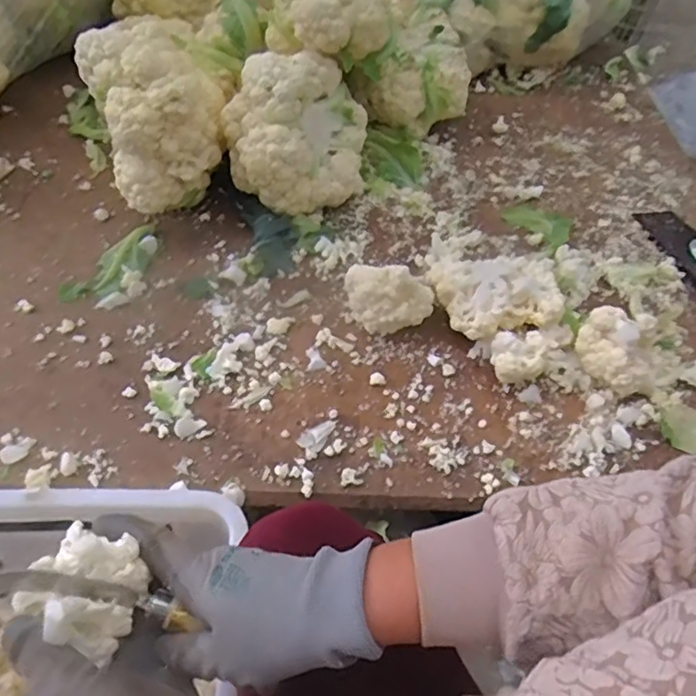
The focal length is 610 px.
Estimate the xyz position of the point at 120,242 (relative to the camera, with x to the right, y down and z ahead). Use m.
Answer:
(-0.257, -0.120, 0.690)

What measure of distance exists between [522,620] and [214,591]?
0.15m

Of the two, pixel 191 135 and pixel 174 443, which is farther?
pixel 191 135

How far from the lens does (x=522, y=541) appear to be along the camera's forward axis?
12.02 inches

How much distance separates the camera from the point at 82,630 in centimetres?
32.1

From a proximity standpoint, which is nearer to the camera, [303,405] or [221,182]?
[303,405]

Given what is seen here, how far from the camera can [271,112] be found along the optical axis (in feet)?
2.08

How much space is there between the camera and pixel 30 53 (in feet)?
2.63

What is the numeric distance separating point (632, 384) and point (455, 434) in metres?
0.19

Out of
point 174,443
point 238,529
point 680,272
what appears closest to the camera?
point 238,529

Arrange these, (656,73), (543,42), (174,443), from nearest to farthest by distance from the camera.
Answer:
1. (174,443)
2. (543,42)
3. (656,73)

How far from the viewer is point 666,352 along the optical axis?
2.124ft

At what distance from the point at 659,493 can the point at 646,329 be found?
0.32 meters

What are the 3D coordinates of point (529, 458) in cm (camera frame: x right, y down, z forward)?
(17.0, 10.3, 57.0)

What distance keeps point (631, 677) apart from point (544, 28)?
883 mm

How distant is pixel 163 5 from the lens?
826mm

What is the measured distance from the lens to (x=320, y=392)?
60.1cm

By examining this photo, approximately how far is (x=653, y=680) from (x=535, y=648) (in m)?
0.10

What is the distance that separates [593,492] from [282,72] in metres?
0.51

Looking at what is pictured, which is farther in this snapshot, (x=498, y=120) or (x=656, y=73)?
(x=656, y=73)

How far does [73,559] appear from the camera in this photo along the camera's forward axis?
12.72 inches

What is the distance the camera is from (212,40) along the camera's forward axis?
720 millimetres

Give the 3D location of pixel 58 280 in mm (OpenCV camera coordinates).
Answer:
(-316, -74, 663)
